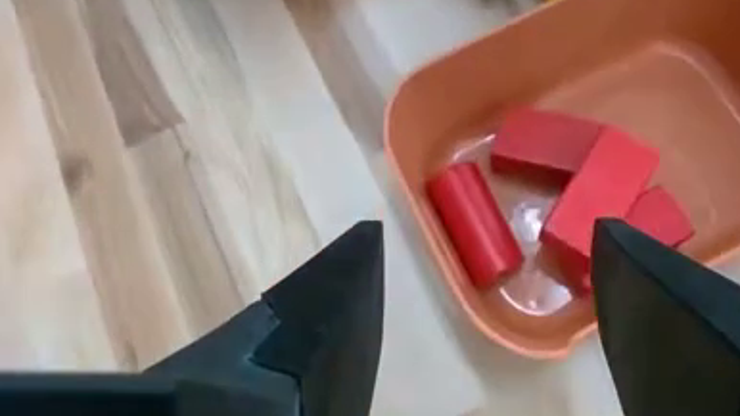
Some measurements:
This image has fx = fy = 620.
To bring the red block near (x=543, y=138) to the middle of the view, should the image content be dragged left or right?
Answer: left
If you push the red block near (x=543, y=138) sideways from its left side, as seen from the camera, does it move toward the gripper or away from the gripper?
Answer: away from the gripper
